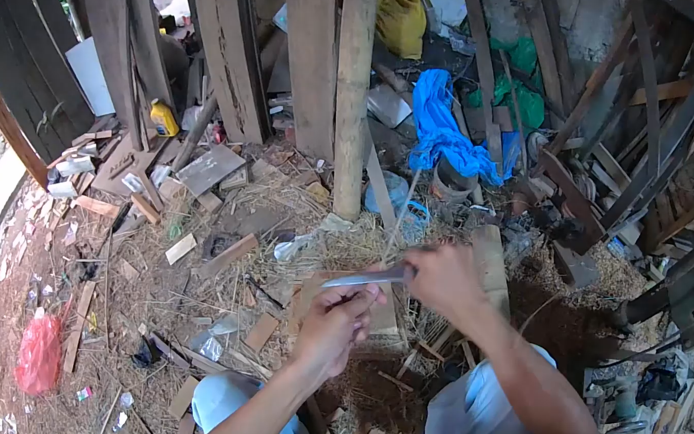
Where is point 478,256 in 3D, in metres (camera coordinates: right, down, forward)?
(0.351, 0.106, 0.787)

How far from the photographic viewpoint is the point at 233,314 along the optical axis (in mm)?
865

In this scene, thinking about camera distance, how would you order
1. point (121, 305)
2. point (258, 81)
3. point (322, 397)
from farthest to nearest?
point (258, 81), point (121, 305), point (322, 397)

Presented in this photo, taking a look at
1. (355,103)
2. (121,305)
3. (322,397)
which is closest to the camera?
(322,397)

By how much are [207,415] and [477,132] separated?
1.15 m

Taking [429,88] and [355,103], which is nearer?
[355,103]

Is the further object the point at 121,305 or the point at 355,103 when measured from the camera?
the point at 121,305

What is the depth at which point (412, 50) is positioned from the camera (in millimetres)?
921

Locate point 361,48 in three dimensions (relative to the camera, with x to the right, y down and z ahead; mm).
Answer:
(30, -418, 701)

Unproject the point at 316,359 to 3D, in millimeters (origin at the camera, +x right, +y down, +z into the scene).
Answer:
(-32, 140, 288)

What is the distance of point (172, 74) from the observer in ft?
4.66

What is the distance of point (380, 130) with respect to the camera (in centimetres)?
115.1

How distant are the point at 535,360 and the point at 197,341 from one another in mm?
897

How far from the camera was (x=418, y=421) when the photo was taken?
26.18 inches

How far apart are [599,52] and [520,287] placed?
1.05 metres

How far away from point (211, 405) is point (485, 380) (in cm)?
36.9

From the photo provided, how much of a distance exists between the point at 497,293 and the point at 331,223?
0.55m

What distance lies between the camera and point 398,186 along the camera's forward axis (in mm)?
1019

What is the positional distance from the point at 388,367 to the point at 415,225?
433mm

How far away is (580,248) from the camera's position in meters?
0.87

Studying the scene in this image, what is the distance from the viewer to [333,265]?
0.90m

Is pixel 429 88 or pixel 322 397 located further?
pixel 429 88

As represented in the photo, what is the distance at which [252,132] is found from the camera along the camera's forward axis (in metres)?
1.23
